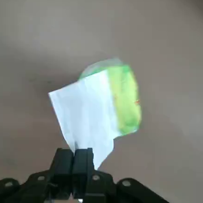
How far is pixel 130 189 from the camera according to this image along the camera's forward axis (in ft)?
0.305

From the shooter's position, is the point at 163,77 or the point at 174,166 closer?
the point at 163,77

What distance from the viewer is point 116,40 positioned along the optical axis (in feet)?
1.149

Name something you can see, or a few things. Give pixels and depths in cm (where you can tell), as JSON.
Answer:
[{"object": "green wrapper", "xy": [125, 99], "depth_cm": 33.8}, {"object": "tissue", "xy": [85, 118]}]

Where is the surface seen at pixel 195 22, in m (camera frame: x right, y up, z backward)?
(0.187, 0.158, -0.374)

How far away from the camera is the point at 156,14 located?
354 mm

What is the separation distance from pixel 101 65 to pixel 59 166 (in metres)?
0.236

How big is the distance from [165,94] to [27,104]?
0.287 m

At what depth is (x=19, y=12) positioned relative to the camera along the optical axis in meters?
0.304

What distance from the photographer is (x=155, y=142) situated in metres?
0.423

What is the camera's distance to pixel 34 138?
362mm

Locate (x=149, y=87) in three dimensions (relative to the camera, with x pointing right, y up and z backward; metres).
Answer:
(0.099, 0.029, -0.387)

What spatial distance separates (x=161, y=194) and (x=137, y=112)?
0.251 m

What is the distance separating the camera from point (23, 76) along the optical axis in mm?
330

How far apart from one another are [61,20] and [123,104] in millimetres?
190

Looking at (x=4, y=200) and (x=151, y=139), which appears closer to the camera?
(x=4, y=200)

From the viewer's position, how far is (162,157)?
43.7cm

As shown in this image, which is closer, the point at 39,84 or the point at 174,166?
the point at 39,84
